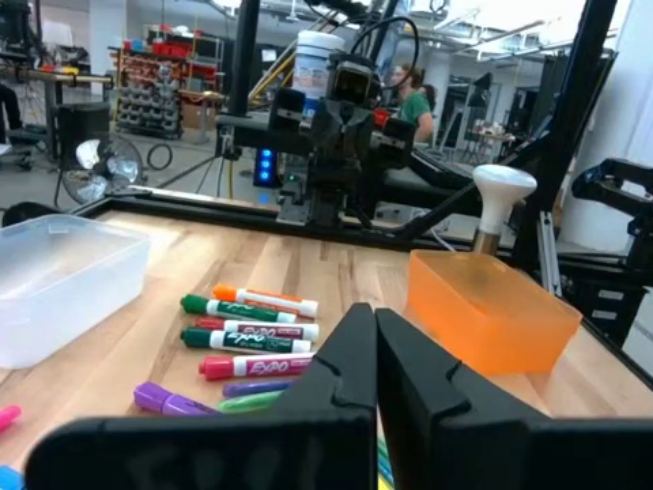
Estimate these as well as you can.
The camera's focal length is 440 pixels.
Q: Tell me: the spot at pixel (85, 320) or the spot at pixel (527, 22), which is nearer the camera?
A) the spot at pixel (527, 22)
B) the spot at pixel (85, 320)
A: B) the spot at pixel (85, 320)
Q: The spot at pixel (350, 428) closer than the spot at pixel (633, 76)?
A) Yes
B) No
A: A) Yes
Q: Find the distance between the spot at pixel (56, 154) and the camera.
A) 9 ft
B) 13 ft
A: B) 13 ft
